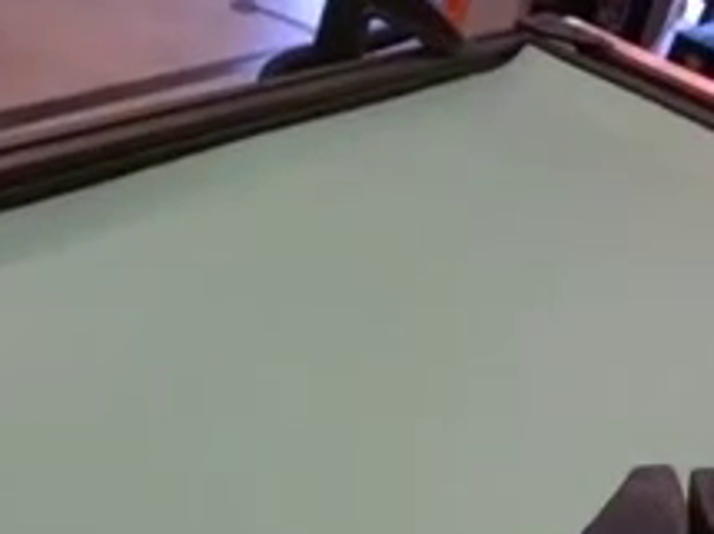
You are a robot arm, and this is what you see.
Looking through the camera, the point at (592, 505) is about 36.8 cm away.
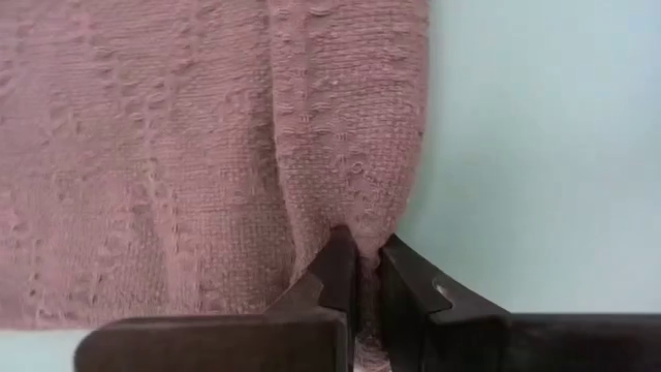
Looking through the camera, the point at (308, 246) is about 10.5 cm away.
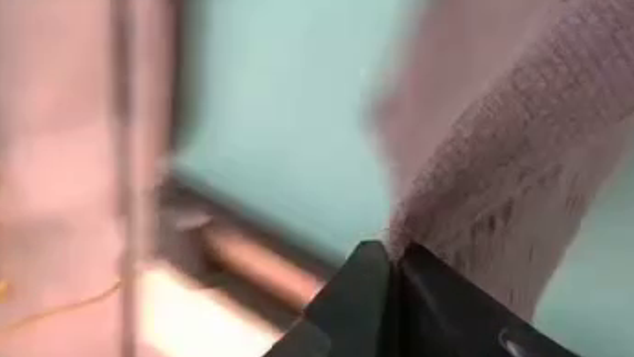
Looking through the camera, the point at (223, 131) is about 41.6 cm away.
